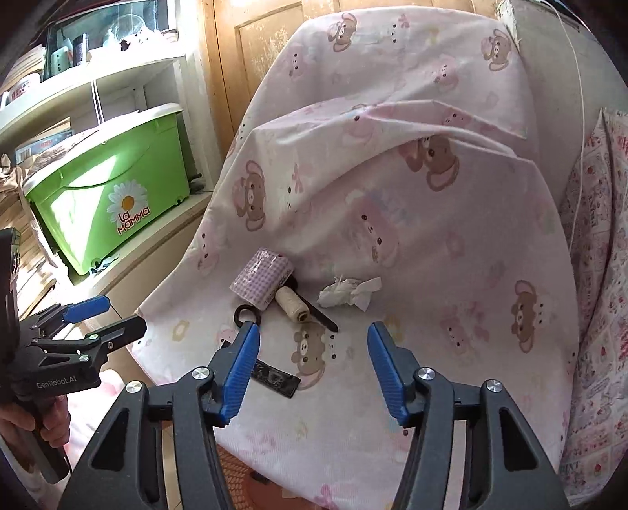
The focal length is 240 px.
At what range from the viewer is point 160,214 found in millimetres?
546

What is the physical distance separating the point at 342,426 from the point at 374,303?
0.481 ft

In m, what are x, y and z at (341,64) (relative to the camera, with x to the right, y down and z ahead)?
(0.049, -0.343, 0.307)

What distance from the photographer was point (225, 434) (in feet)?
0.575

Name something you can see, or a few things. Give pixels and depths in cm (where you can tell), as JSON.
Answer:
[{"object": "black-and-orange wrapper", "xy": [275, 379], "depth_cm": 21.7}, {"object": "cream thread spool", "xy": [291, 305]}, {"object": "lilac checked packet", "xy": [262, 281], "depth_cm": 29.0}, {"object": "crumpled white tissue", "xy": [347, 293], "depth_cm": 27.6}, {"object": "green lidded box", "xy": [110, 188]}]

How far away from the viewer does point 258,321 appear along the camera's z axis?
278 mm

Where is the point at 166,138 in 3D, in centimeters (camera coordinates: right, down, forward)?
(-36.5, -31.5, 45.8)

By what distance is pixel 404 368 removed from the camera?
0.078 metres

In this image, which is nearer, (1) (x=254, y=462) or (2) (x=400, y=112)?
(1) (x=254, y=462)

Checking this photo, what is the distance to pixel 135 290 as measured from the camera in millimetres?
453

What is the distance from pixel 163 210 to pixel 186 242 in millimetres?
109

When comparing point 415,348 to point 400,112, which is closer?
point 400,112

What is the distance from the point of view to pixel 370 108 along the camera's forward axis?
0.593ft

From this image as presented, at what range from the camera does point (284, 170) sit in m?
0.255

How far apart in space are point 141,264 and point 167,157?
0.904ft

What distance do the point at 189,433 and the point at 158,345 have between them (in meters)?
0.283

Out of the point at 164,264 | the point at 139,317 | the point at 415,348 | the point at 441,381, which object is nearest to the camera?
the point at 441,381

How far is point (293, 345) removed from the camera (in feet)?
0.835
